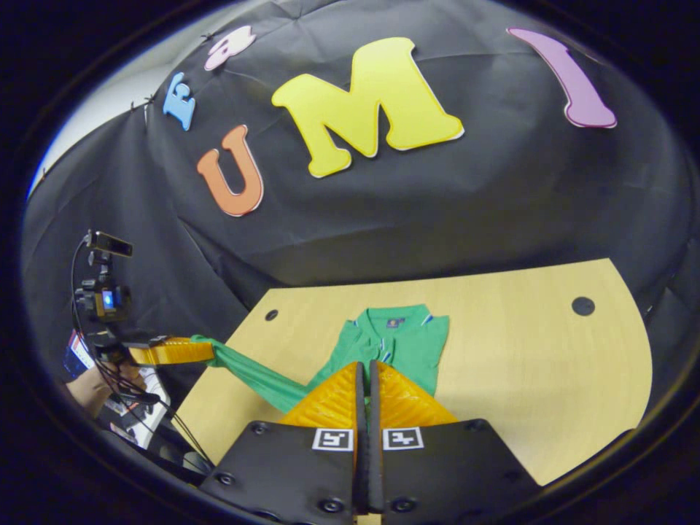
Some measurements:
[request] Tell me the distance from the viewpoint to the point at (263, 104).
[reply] 42.7 centimeters
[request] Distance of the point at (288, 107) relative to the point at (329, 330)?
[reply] 61.7 centimeters
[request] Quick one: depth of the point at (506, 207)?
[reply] 37.4 centimeters
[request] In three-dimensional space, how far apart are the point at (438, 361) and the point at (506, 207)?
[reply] 35.6 centimeters
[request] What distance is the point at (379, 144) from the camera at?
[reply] 40.5 centimeters
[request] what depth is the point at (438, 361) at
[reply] 35.4 centimeters
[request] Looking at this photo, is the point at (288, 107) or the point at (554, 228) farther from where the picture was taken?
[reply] the point at (288, 107)
